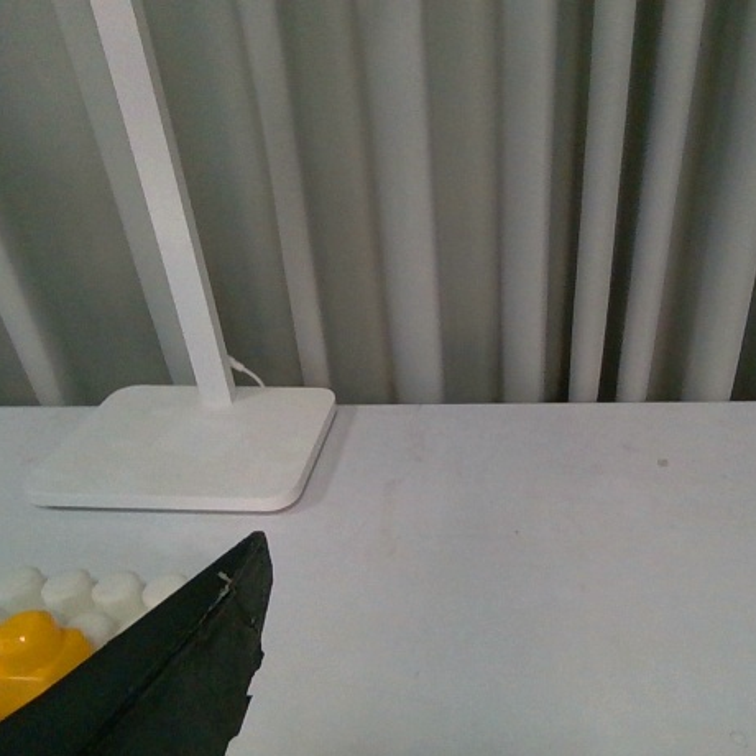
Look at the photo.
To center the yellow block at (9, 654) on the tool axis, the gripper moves 22.1 cm to the left and 18.0 cm down.
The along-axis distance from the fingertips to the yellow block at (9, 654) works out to 12.3 cm.
